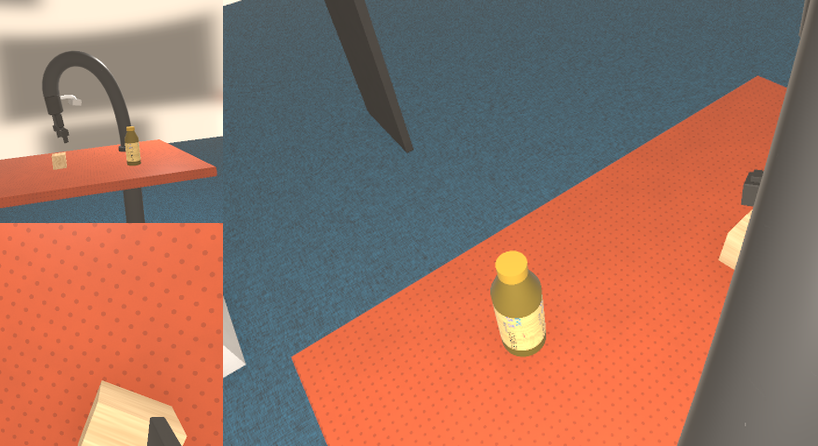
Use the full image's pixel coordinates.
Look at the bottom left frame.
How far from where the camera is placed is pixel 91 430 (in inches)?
7.63

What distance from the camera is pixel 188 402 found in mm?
244

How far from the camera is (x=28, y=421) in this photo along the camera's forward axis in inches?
9.75

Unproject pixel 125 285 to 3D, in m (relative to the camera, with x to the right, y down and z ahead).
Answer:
(0.009, -0.034, 0.236)

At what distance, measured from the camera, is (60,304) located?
23.8 cm

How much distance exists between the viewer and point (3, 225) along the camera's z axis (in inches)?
9.13

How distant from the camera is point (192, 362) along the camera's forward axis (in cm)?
24.1

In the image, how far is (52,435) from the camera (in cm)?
24.8

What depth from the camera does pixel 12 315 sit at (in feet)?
0.784

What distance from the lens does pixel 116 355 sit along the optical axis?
24.1 cm
